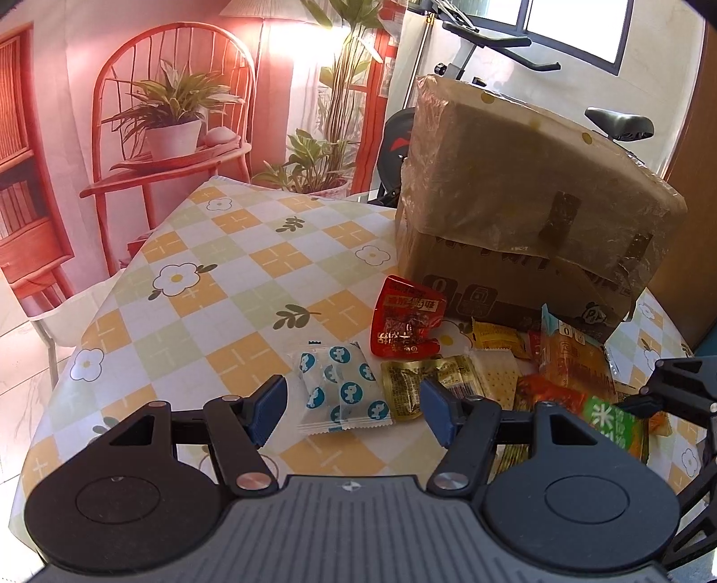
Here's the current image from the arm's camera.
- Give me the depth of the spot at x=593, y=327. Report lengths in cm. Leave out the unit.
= 32.9
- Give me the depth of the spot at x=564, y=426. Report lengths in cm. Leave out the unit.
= 7.6
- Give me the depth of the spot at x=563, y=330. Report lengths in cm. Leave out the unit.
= 26.6
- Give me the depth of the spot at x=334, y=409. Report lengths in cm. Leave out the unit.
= 23.4
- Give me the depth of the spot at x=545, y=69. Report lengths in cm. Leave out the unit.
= 89.0
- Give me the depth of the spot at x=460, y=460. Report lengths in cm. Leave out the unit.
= 6.6
